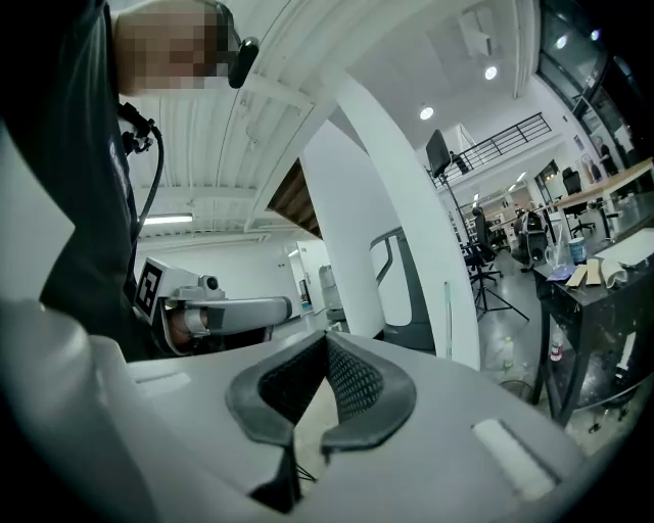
Operator: Which one is closer up, the spot at (277, 165) or the spot at (418, 341)?
Robot: The spot at (418, 341) is nearer.
Operator: What is the distance between the spot at (418, 341) and the spot at (445, 269), measured point to point in m? Roughly is fine.
Robot: They're about 0.8 m apart.
Operator: Of the two, the spot at (285, 215) and the spot at (423, 308), which is closest to the camera?
Robot: The spot at (423, 308) is closest.
